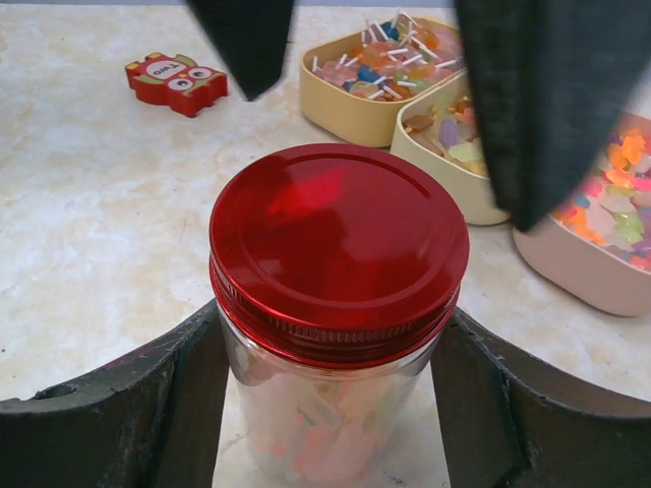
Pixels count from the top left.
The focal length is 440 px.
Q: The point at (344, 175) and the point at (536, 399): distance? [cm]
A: roughly 6.9 centimetres
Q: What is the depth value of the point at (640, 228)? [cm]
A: roughly 29.1 centimetres
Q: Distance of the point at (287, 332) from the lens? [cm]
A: roughly 8.9 centimetres
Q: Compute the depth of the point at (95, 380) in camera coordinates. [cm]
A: roughly 8.2 centimetres
